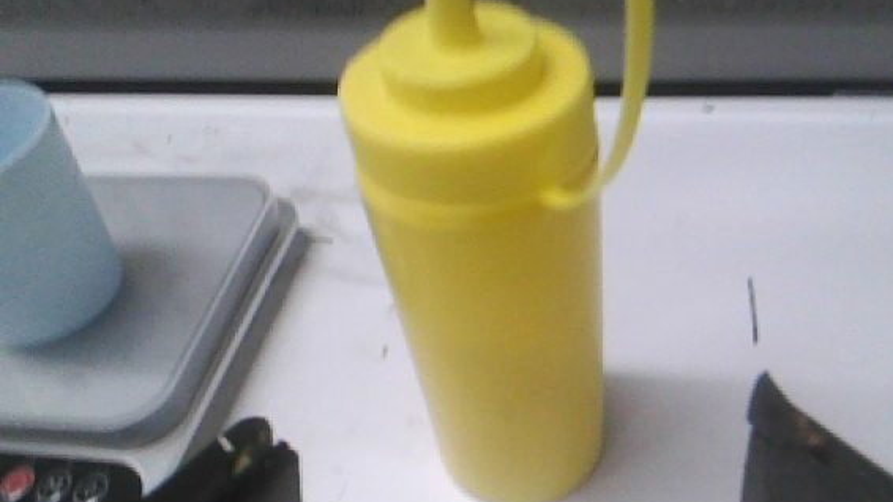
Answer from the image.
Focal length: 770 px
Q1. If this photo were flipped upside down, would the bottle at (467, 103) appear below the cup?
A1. yes

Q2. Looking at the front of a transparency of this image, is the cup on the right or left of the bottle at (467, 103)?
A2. left

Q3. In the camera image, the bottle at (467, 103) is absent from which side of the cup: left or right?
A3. left

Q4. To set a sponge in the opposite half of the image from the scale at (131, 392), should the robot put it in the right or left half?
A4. right

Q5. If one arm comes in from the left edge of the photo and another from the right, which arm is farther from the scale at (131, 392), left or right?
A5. right

